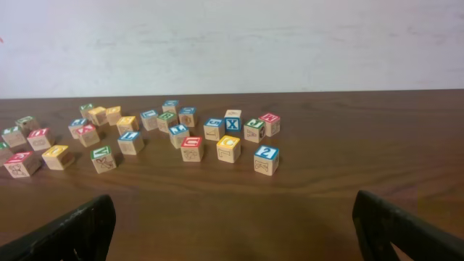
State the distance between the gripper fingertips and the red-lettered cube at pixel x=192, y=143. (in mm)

The red-lettered cube at pixel x=192, y=143 is 290 millimetres away.

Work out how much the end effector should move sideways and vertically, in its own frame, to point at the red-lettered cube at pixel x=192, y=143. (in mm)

It's 61 millimetres to the left and 107 millimetres down in the gripper's frame.

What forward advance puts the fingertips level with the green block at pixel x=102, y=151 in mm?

I'd say 255 millimetres.

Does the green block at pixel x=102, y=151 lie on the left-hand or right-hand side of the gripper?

Easy: left.

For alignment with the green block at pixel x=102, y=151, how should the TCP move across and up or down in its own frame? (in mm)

The alignment correction needed for the green block at pixel x=102, y=151 in the gripper frame is 207 millimetres to the left and 119 millimetres down.

